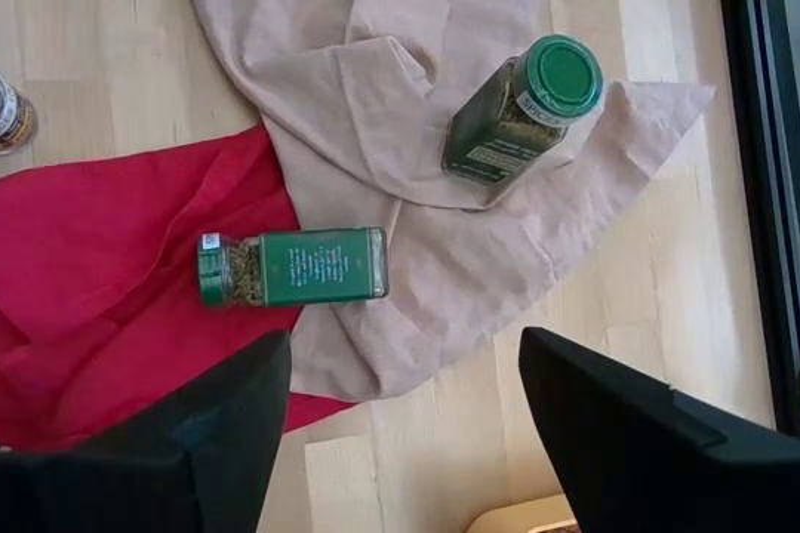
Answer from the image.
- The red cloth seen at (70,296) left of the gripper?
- Yes
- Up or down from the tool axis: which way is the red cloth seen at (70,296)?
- Down
